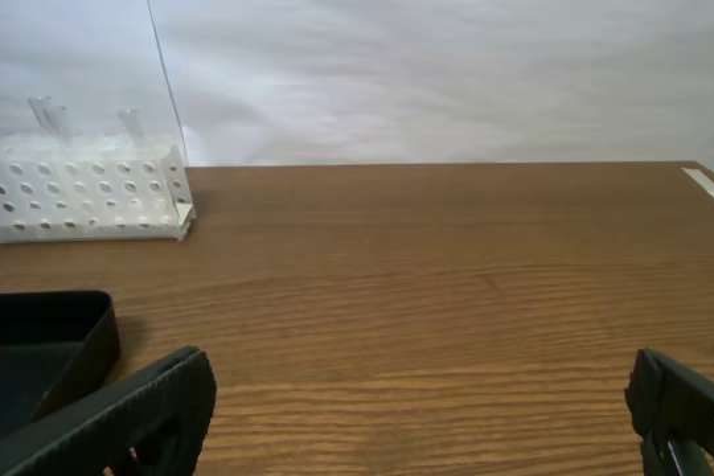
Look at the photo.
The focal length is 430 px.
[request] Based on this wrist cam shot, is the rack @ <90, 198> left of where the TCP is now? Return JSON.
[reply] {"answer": true}
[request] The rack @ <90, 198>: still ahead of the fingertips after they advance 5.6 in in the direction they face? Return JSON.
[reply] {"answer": true}
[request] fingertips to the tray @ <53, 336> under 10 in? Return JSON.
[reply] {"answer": false}
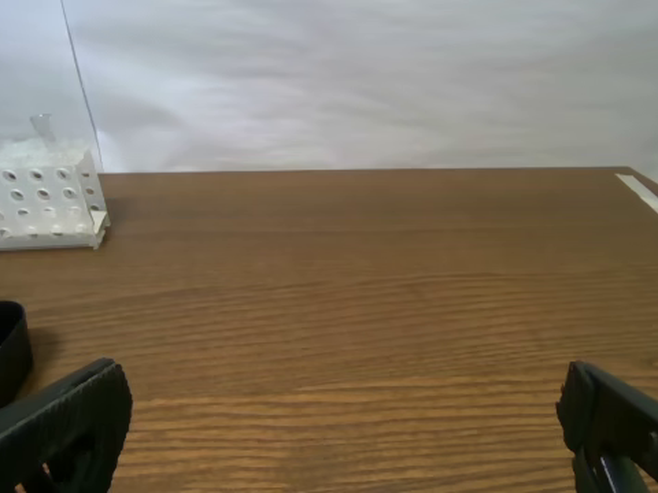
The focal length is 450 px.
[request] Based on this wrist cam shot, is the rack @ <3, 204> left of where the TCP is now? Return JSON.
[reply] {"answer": true}
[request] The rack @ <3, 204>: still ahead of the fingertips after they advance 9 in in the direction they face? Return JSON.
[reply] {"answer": true}
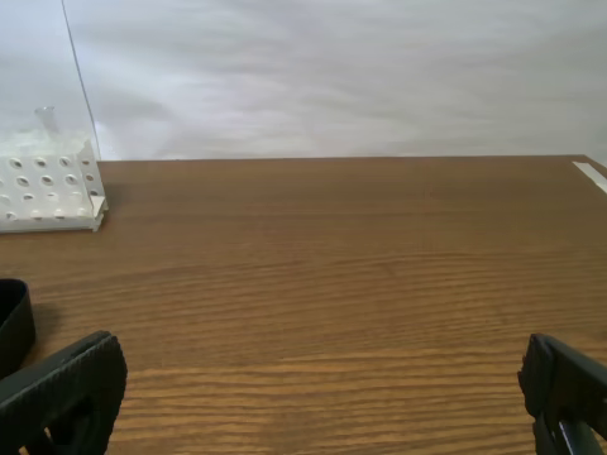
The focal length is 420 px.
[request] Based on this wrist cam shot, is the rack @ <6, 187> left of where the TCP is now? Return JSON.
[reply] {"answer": true}
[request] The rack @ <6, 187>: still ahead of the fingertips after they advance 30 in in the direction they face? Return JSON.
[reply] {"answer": false}
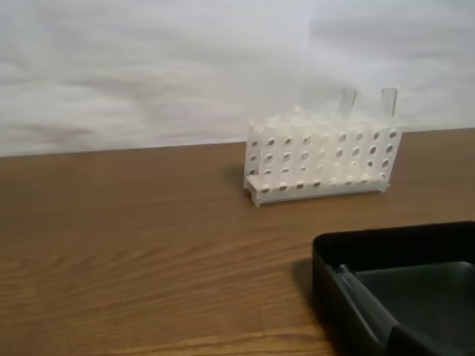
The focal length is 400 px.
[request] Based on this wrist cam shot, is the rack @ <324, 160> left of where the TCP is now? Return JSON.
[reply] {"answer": false}
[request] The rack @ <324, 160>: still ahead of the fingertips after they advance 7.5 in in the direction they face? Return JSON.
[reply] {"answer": true}
